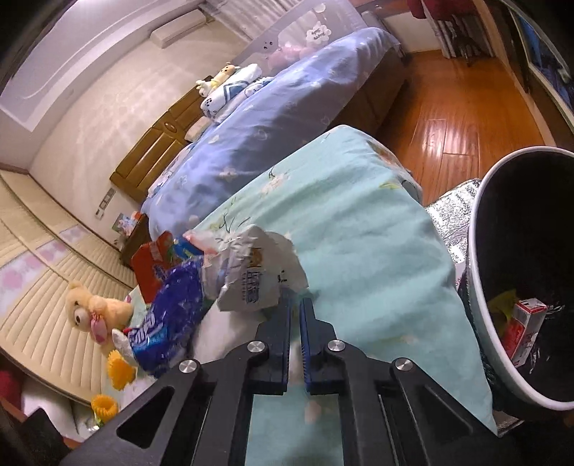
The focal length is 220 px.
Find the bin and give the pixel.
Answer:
[481,286]

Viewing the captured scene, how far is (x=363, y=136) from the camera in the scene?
217mm

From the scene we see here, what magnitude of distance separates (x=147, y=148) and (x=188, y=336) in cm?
238.0

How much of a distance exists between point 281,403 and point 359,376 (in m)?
0.079

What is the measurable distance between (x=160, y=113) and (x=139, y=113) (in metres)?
0.243

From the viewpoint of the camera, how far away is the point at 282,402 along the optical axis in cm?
11.1

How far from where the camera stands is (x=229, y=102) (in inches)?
52.60

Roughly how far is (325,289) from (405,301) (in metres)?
0.054

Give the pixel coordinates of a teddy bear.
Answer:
(93, 308)

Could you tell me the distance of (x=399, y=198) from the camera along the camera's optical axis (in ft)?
0.460

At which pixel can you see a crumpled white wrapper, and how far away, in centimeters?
(254, 272), 12.3 centimeters

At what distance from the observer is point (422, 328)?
0.087 m

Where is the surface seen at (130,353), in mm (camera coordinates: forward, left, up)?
(225, 230, -153)

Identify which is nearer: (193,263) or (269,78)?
(193,263)

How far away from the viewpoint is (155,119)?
1748 mm

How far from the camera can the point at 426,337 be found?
0.084m

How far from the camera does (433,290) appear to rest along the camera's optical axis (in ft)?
0.305

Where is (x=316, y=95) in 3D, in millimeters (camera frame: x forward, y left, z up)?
(590, -82, 488)

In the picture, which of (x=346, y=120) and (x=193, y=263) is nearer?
(x=193, y=263)

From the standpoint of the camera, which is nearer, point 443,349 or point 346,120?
point 443,349
